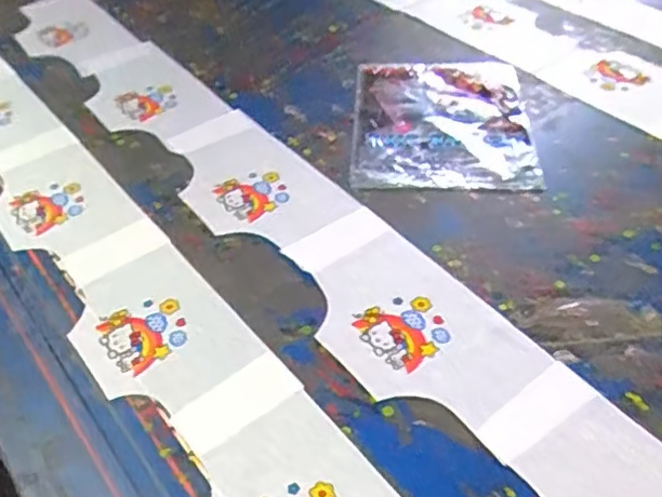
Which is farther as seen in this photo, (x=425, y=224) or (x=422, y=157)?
(x=422, y=157)

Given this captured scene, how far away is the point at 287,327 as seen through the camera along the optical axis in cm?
61.9

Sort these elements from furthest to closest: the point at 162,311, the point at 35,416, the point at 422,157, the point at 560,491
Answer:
the point at 422,157, the point at 162,311, the point at 35,416, the point at 560,491

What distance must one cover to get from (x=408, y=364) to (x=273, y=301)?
14.8 centimetres

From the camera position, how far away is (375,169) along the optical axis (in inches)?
30.77

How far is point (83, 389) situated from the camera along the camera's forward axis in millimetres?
588

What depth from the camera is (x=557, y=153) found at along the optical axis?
79.1 cm

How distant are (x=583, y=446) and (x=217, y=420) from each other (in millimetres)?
299

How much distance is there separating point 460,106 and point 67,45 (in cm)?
60.4

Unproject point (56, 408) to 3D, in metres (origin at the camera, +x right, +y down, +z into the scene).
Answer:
(-0.242, 0.142, 0.584)

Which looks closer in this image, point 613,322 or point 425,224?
point 613,322

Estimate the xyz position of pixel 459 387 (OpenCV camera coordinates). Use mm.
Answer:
(110, 119, 568)

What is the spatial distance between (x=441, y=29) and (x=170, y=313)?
63.5 cm

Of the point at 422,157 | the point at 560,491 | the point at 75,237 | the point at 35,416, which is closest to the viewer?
the point at 560,491

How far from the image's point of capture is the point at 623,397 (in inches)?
21.99

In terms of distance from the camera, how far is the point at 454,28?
3.322ft

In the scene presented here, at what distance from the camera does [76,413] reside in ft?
1.892

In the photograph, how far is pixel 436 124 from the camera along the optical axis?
2.793 ft

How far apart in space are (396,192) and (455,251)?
0.114m

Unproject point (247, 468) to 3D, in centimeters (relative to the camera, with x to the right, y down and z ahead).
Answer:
(-6.7, 17.5, 52.5)

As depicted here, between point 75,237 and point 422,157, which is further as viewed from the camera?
point 422,157

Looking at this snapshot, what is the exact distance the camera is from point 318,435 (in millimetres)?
542

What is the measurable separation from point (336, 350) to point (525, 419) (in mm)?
172
